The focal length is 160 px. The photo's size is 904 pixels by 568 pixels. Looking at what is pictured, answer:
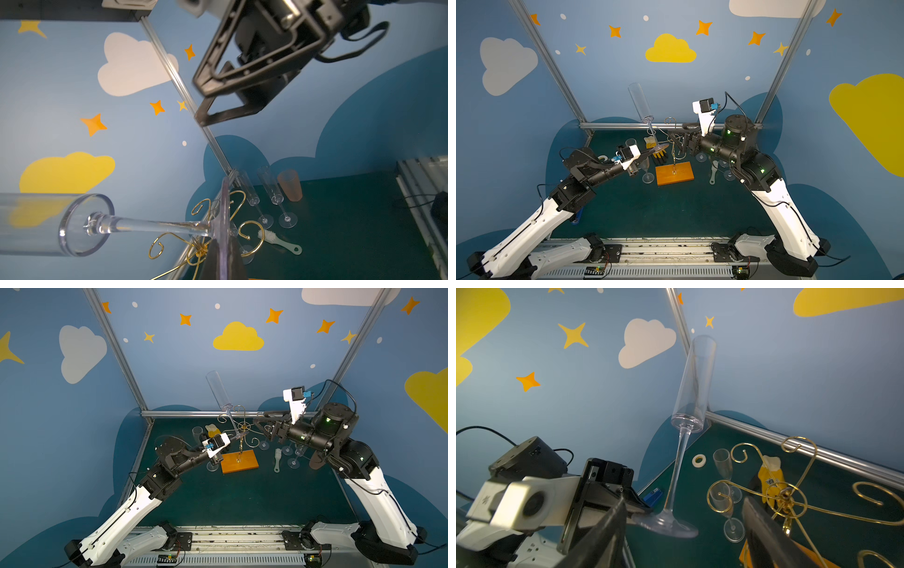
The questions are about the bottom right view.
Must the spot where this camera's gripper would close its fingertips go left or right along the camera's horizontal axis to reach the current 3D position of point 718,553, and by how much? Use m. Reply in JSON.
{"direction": "right", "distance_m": 0.118}

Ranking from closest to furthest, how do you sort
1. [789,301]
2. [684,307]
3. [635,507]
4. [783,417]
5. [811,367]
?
[635,507] < [789,301] < [811,367] < [783,417] < [684,307]

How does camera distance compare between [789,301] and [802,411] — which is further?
[802,411]

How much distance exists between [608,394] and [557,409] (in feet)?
0.61

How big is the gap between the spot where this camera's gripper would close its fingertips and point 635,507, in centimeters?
10.8

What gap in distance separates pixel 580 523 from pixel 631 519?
0.191 ft

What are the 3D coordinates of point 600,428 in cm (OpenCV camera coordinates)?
(-35.3, 5.0, 68.6)

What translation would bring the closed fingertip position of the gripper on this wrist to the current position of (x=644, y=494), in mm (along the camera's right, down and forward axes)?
(-182, 319, 685)

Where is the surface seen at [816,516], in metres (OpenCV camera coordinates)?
(0.412, 0.289, 0.478)

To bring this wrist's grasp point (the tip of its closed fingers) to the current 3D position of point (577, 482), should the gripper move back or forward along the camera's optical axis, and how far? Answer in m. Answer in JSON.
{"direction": "forward", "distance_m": 0.094}

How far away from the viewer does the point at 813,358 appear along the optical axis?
45.6cm

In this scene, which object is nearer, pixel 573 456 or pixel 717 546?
pixel 717 546

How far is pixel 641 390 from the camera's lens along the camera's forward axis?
755 millimetres

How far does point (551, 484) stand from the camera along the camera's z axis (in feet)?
0.48

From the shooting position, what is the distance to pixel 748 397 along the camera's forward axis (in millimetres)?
716

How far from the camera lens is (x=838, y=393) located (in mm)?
456

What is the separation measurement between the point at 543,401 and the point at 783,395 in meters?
0.87

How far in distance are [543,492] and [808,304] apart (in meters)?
0.62

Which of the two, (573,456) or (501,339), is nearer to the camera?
(501,339)

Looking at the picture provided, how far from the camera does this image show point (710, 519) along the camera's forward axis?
58.1cm

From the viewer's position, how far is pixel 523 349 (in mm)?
503

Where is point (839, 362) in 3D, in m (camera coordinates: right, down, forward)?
(0.422, -0.131, 0.418)

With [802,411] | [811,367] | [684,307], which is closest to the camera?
[811,367]

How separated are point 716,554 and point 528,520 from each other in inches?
21.54

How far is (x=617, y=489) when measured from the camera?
0.657 ft

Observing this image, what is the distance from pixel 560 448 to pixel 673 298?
776 mm

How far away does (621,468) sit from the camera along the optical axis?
23.5 cm
